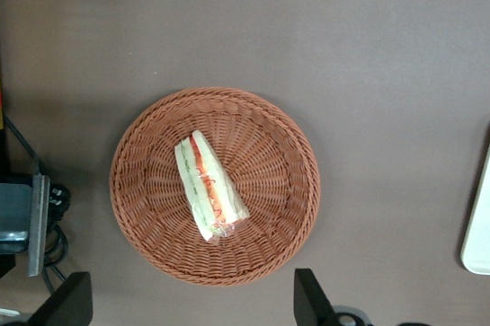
### My fingers vs the basket near x=266, y=169: how far apart, left to right (millimeters)?
Right: 51 millimetres.

